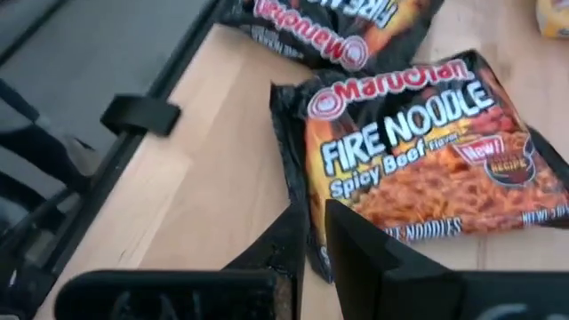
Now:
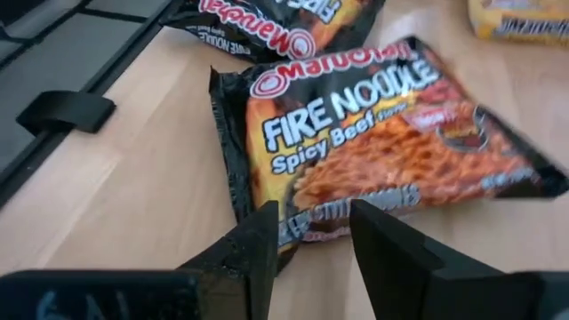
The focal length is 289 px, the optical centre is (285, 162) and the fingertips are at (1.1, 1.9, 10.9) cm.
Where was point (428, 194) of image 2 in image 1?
[470, 226]
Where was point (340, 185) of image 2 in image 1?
[391, 214]
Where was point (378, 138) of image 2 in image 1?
[427, 168]
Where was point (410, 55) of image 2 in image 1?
[466, 77]
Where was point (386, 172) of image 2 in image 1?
[432, 204]
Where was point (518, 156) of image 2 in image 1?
[561, 193]
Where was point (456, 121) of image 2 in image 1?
[505, 154]
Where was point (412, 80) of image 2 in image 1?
[465, 106]
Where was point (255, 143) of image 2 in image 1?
[314, 165]
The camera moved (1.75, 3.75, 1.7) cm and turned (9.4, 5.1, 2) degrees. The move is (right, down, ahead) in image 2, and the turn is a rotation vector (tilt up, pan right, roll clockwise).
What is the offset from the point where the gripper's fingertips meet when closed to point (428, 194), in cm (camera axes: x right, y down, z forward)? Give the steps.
Match in image 1: (470, 226)
Lens distortion: small
Corrected for the turn = (470, 226) rotated by (-9.4, -5.1, -2) degrees = (446, 267)
Disparity in y = 267 - 194 = 73 px
Pixels from centre = 267 - 162 = 105 px
Depth = (focal length × move down - pixels from centre × move ahead) / disparity = (289 × 3.75 - 105 × 1.7) / 73 = (1083.75 - 178.5) / 73 = 905.25 / 73 = 12.4 cm
Right of the camera = (x - centre x) × depth / focal length = (428 - 285) × 12.4 / 289 = 6.1 cm
Down from the camera = (y - centre y) × depth / focal length = (194 - 162) × 12.4 / 289 = 1.4 cm
Offset = (right, down, depth) - fingertips = (6.1, 1.4, 12.4) - (1.1, 1.9, 10.9) = (5.0, -0.5, 1.5) cm
Between the fingers? no
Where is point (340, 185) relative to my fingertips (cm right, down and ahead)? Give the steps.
Match in image 1: (391, 214)
Lens distortion: small
Corrected for the turn = (391, 214) rotated by (-9.4, -5.1, -2) degrees = (369, 259)
Disparity in y = 259 - 185 = 74 px
Pixels from centre = 259 - 162 = 97 px
Depth = (focal length × move down - pixels from centre × move ahead) / disparity = (289 × 3.75 - 97 × 1.7) / 74 = (1083.75 - 164.9) / 74 = 918.85 / 74 = 12.4 cm
Right of the camera = (x - centre x) × depth / focal length = (340 - 285) × 12.4 / 289 = 2.4 cm
Down from the camera = (y - centre y) × depth / focal length = (185 - 162) × 12.4 / 289 = 1.0 cm
Offset = (right, down, depth) - fingertips = (2.4, 1.0, 12.4) - (1.1, 1.9, 10.9) = (1.3, -0.9, 1.5) cm
Between the fingers? no
